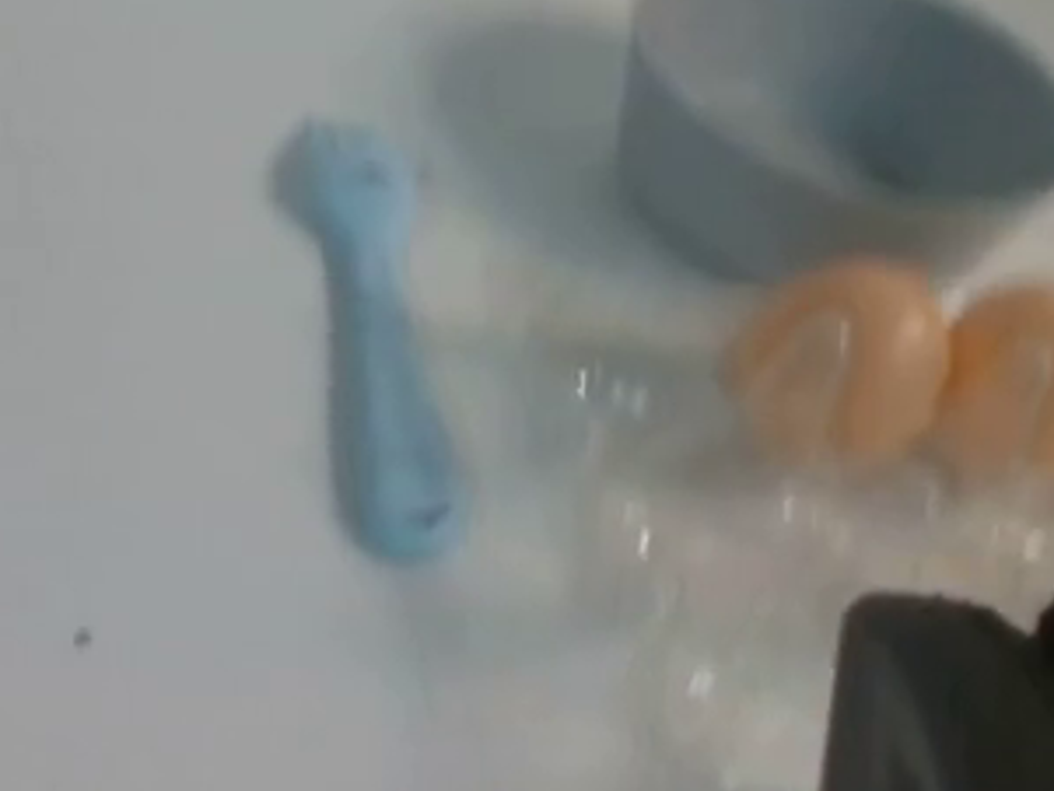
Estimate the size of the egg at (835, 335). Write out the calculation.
Actual size ≈ 4.4 cm
Edge pixels: (835, 264), (835, 460)
Apparent size = 460 - 264 = 196 px
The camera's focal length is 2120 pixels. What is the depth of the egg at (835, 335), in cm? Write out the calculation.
Depth = focal length × actual size / apparent size = 2120 × 4.4 / 196 = 47.6 cm
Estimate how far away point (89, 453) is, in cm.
46.2
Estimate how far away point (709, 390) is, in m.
0.519
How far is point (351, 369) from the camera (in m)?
0.499
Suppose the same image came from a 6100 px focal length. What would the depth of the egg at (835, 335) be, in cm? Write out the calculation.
Depth = focal length × actual size / apparent size = 6100 × 4.4 / 196 = 136.9 cm
